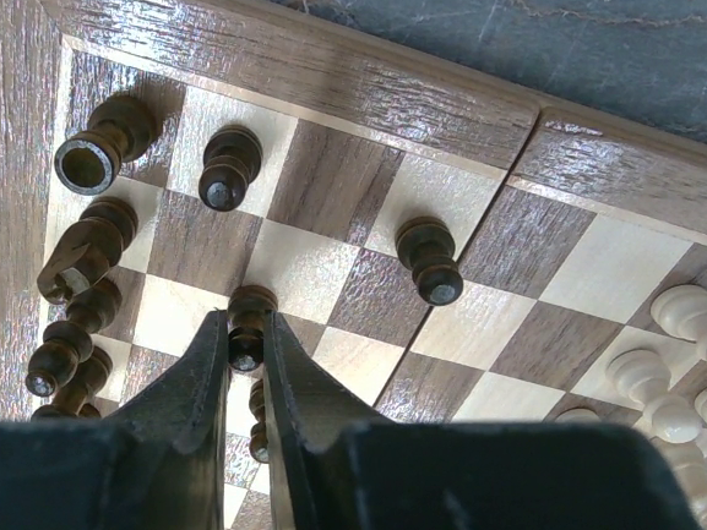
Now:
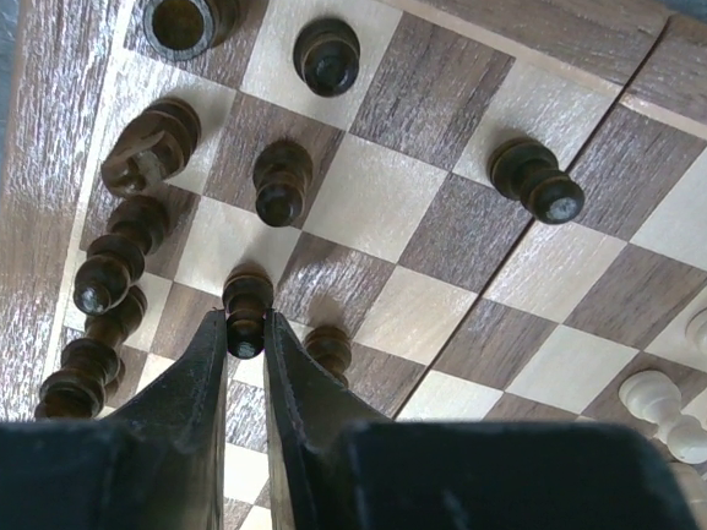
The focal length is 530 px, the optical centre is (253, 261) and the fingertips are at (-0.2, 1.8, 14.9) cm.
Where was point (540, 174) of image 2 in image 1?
[427, 259]
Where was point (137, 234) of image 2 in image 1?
[88, 314]
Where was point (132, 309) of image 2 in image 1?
[96, 372]
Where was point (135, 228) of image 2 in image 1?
[85, 309]
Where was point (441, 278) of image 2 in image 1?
[368, 335]
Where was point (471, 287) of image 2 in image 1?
[397, 342]
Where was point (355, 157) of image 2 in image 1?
[276, 237]
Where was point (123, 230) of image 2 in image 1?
[75, 311]
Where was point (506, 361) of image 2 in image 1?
[441, 404]
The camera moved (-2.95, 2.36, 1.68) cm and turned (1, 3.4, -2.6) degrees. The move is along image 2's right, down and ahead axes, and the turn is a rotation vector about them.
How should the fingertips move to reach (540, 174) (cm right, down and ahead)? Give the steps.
In image 1: (427, 259)
Lens distortion: small
With the camera's turn undone = (427, 259) rotated by (-1, -3.4, 2.6) degrees = (393, 275)
Disparity in x = 393 - 540 = -147 px
Pixels from centre = 393 - 253 = 140 px
Depth = (focal length * move right - pixels from centre * move ahead) / disparity = (530 * (-2.95) - 140 * 1.68) / (-147) = (-1563.5 - 235.2) / (-147) = -1798.7 / (-147) = 12.2 cm
Right of the camera = (x - centre x) * depth / focal length = (540 - 253) * 12.2 / 530 = 6.6 cm
Down from the camera = (y - centre y) * depth / focal length = (174 - 261) * 12.2 / 530 = -2.0 cm
From the fingertips = (right, down, depth) - fingertips = (6.6, -2.0, 12.2) - (-0.2, 1.8, 14.9) = (6.8, -3.8, -2.7) cm
Would closing now pinch that exact spot? no
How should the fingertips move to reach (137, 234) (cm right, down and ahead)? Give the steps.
In image 1: (88, 314)
Lens distortion: small
With the camera's turn undone = (88, 314) rotated by (-1, -3.4, 2.6) degrees = (50, 316)
Disparity in x = 50 - 137 = -87 px
Pixels from centre = 50 - 253 = -203 px
Depth = (focal length * move right - pixels from centre * move ahead) / disparity = (530 * (-2.95) - (-203) * 1.68) / (-87) = (-1563.5 - (-341.04)) / (-87) = -1222.46 / (-87) = 14.1 cm
Right of the camera = (x - centre x) * depth / focal length = (137 - 253) * 14.1 / 530 = -3.1 cm
Down from the camera = (y - centre y) * depth / focal length = (234 - 261) * 14.1 / 530 = -0.7 cm
From the fingertips = (right, down, depth) - fingertips = (-3.1, -0.7, 14.1) - (-0.2, 1.8, 14.9) = (-2.9, -2.5, -0.8) cm
Would closing now pinch that exact spot? no
